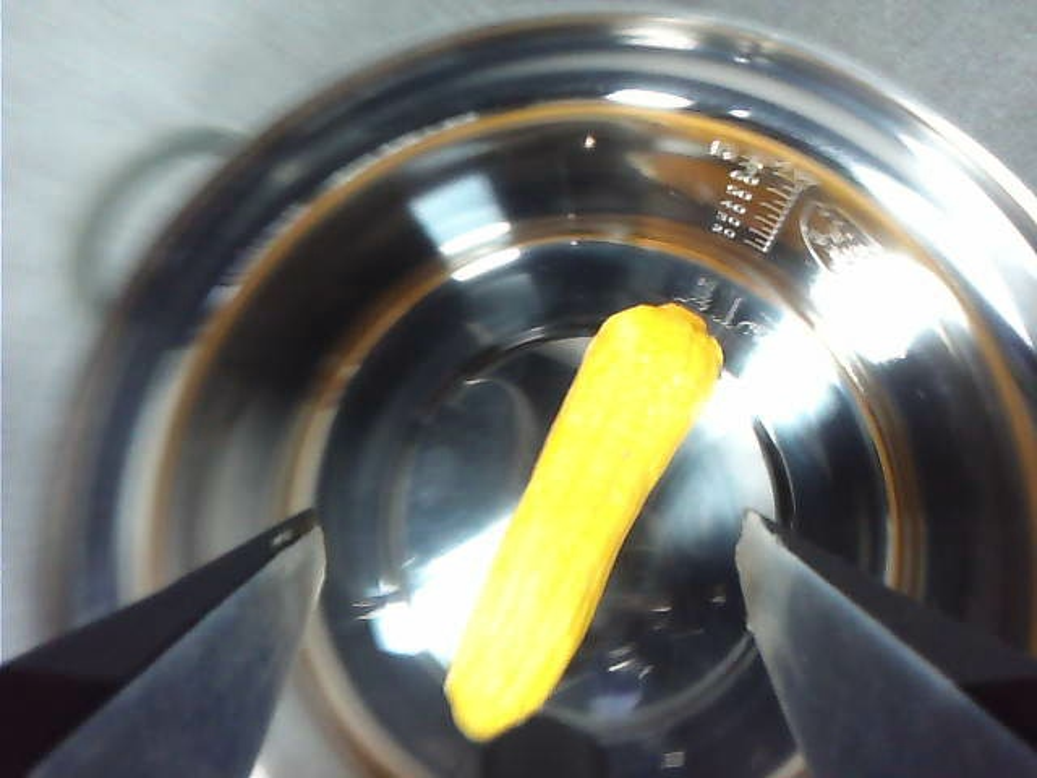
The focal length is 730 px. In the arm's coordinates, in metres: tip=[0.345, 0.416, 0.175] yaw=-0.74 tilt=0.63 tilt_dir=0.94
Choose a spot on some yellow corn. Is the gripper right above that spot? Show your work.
Yellow corn: pixel (587, 511)
Spot straight below the gripper: (548, 543)
Error right in the image ≈ 0.011 m
Error up in the image ≈ 0.009 m
Image right, in the arm's axes = (cos(yaw), sin(yaw)) = (cos(-0.74), sin(-0.74)) = (0.738, -0.674)
Image up, in the arm's axes = (-sin(yaw), cos(yaw)) = (0.674, 0.738)
Move = error right × image right + error up × image up = 0.011 × (0.738, -0.674) + 0.009 × (0.674, 0.738) = (0.014, -0.001) m
Goal = tip + move = (0.345, 0.416) + (0.014, -0.001) = (0.359, 0.415) m
Length of the move = √(0.014² + (-0.001)²) = 0.014 m
Lined up (within 0.02 m)? 0.014 < 0.02, so yes
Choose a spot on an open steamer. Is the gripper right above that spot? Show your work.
Open steamer: pixel (196, 407)
Spot straight below the gripper: (548, 543)
Error right in the image ≈ -0.089 m
Error up in the image ≈ 0.032 m
Image right, in the arm's axes = (cos(yaw), sin(yaw)) = (cos(-0.74), sin(-0.74)) = (0.738, -0.674)
Image up, in the arm's axes = (-sin(yaw), cos(yaw)) = (0.674, 0.738)
Move = error right × image right + error up × image up = -0.089 × (0.738, -0.674) + 0.032 × (0.674, 0.738) = (-0.044, 0.084) m
Goal = tip + move = (0.345, 0.416) + (-0.044, 0.084) = (0.301, 0.500) m
Length of the move = √((-0.044)² + 0.084²) = 0.095 m
Lined up (within 0.02 m)? 0.095 ≥ 0.02, so no
